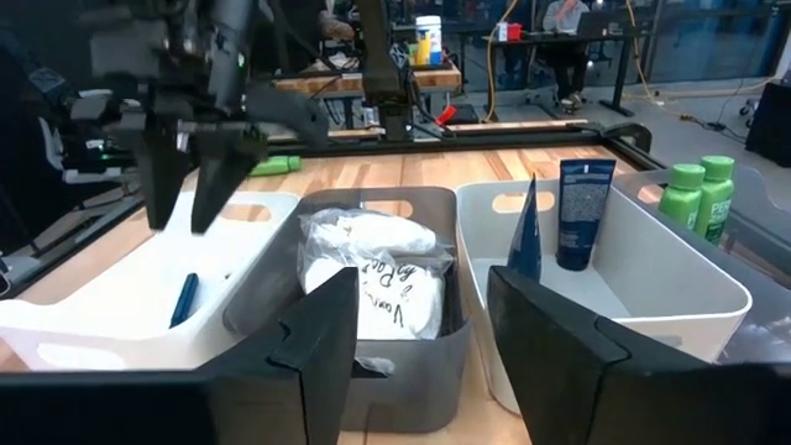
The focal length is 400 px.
Operator: Relative to the hand, does the small dark tube fall on the left or right?
Robot: Right.
Operator: How far should I advance the hand so its fingertips are level with the small dark tube?
Robot: About 23.4 centimeters.
